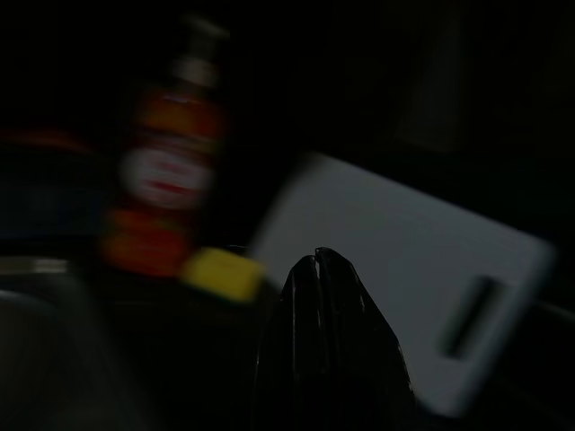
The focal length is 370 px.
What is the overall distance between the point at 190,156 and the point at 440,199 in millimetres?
278

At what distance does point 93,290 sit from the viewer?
37.0cm

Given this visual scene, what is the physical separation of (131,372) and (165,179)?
188 mm

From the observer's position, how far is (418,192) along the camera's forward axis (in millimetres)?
416

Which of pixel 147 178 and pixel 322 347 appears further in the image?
pixel 147 178

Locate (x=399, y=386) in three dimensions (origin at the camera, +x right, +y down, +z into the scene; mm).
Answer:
(21, 33, 66)

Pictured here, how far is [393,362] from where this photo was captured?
7.0cm

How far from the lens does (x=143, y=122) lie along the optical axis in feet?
1.22

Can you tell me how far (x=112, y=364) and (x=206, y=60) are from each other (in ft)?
0.98

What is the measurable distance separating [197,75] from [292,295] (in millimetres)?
344

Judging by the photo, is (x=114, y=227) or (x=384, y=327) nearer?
(x=384, y=327)

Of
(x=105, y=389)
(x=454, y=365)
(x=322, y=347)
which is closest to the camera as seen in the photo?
(x=322, y=347)

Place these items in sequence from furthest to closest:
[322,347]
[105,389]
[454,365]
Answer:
[454,365] → [105,389] → [322,347]

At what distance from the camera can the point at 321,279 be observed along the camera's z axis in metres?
0.09

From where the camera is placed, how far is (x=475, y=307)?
34.9 centimetres

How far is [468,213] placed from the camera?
0.38 metres

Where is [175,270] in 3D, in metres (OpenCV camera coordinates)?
(-0.130, 0.076, 0.431)

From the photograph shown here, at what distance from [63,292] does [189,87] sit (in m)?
0.24

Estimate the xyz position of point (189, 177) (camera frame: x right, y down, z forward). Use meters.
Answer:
(-0.104, -0.032, 0.393)

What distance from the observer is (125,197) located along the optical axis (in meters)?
0.39

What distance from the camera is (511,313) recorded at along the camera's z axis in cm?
33.1

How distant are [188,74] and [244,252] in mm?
270
